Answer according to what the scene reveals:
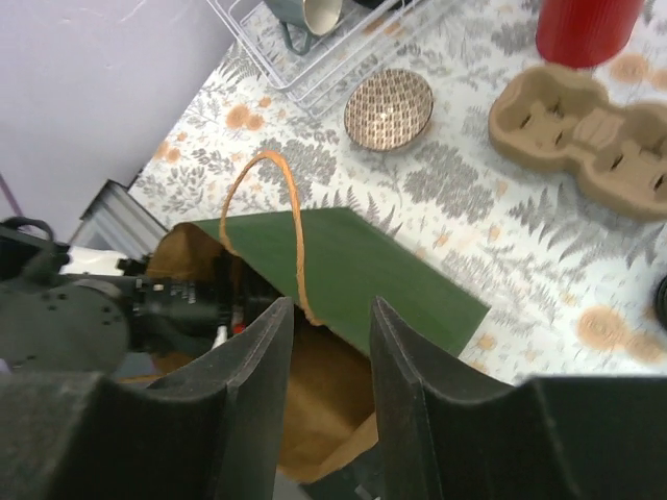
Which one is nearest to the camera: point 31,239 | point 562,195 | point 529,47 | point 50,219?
point 31,239

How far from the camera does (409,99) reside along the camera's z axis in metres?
0.555

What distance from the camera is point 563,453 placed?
0.099 feet

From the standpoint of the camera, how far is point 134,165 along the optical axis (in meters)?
0.791

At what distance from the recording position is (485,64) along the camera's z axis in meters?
0.557

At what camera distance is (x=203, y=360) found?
8.8cm

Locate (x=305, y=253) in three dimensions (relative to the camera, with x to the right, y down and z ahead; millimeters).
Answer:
(-23, -1, 338)

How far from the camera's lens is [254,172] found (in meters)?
0.658

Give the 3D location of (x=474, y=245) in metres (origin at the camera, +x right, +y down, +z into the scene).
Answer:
(0.173, -0.011, 0.503)

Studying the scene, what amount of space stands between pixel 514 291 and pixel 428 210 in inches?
5.71

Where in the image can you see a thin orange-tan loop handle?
[297, 240]

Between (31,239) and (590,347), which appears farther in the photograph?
(590,347)

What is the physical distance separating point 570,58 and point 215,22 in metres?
0.597

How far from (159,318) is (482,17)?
0.583 m

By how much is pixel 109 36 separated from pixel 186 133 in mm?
181

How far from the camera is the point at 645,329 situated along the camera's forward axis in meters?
0.420

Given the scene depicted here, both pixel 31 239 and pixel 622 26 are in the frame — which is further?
pixel 622 26

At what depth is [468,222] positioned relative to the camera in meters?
0.513
